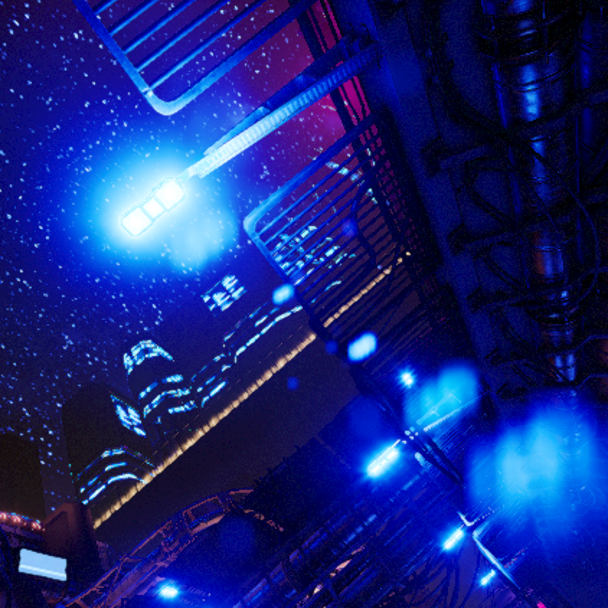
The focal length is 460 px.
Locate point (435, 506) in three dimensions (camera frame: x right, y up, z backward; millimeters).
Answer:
(5914, -9072, -20205)

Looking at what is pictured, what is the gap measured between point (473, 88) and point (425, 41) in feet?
3.46

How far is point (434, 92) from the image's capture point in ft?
18.1

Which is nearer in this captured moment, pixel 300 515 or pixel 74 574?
pixel 300 515

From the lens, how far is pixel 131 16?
156 inches

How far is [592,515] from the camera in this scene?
17.4 metres

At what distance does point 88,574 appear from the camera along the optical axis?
56131 millimetres

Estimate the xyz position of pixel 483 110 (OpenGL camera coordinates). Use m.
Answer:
(2.35, 2.52, -6.03)

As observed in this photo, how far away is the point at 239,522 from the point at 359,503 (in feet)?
20.2

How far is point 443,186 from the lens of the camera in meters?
6.24

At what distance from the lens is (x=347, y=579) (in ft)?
67.6

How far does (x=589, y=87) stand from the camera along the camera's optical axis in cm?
526

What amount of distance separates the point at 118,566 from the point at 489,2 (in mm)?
31628

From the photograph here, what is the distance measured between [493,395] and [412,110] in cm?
726

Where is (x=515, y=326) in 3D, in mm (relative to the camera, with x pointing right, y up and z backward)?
(4304, -463, -9251)

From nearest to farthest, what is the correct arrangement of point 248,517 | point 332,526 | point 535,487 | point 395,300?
point 395,300 < point 535,487 < point 248,517 < point 332,526

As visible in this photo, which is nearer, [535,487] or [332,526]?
[535,487]

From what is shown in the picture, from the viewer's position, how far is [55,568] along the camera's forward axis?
174 feet

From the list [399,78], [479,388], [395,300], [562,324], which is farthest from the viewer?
[479,388]

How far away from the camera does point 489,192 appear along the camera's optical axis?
687 cm

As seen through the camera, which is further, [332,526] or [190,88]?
[332,526]

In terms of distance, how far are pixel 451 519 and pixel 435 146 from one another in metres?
18.4

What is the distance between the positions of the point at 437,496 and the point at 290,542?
7.27 m
